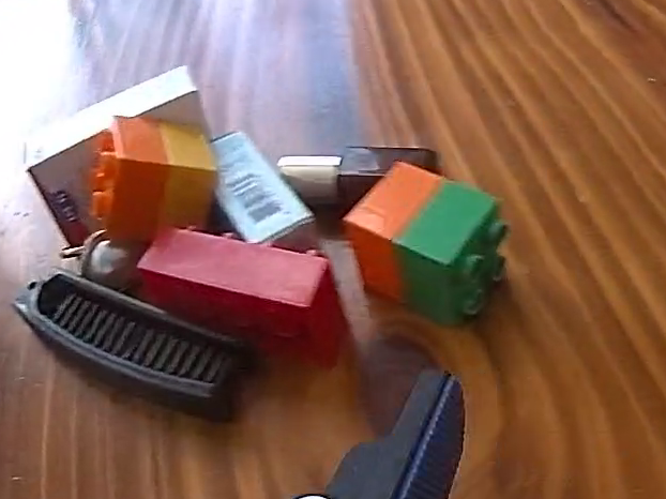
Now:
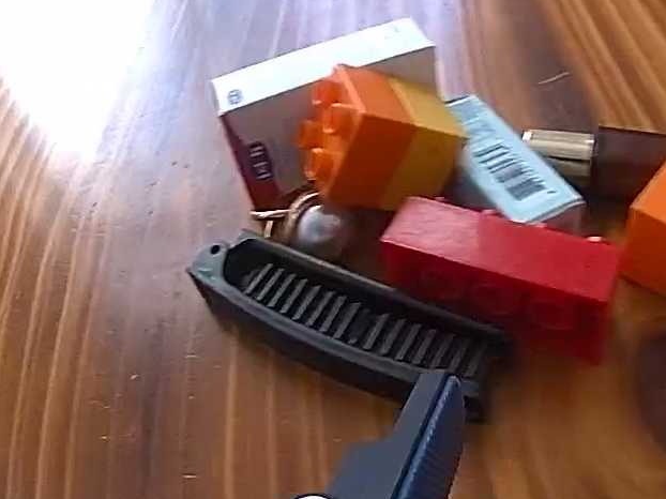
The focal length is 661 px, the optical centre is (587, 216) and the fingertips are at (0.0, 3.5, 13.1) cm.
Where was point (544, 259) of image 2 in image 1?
[268, 275]
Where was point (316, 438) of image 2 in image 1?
[105, 441]
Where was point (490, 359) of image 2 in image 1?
[230, 366]
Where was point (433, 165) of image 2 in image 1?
[193, 197]
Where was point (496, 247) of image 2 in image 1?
[230, 268]
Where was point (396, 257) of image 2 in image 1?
[156, 282]
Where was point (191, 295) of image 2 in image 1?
[21, 326]
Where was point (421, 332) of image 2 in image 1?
[177, 345]
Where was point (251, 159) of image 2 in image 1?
[58, 204]
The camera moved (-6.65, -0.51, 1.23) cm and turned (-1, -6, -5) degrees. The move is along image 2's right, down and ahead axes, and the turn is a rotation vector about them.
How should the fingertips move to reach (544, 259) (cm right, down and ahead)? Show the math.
Same point in image 1: (268, 275)
Lens distortion: too large to triangulate
Depth by eye ≈ 17.3 cm
Right of the camera = (x - centre x) · depth / focal length = (544 - 587) · 17.3 / 661 = -1.1 cm
Down from the camera = (y - centre y) · depth / focal length = (259 - 216) · 17.3 / 661 = 1.1 cm
Offset = (right, down, depth) - fingertips = (-1.1, 1.1, 17.3) - (0.0, 3.5, 13.1) = (-1.1, -2.4, 4.2) cm
Between the fingers? no
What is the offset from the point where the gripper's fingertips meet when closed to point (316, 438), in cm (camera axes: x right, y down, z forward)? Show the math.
Same point in image 1: (105, 441)
Lens distortion: too large to triangulate
Depth by eye ≈ 16.3 cm
Right of the camera ≈ -7.4 cm
Down from the camera ≈ 6.1 cm
Offset = (right, down, depth) - fingertips = (-7.4, 6.1, 16.3) - (0.0, 3.5, 13.1) = (-7.4, 2.6, 3.2) cm
Between the fingers? no
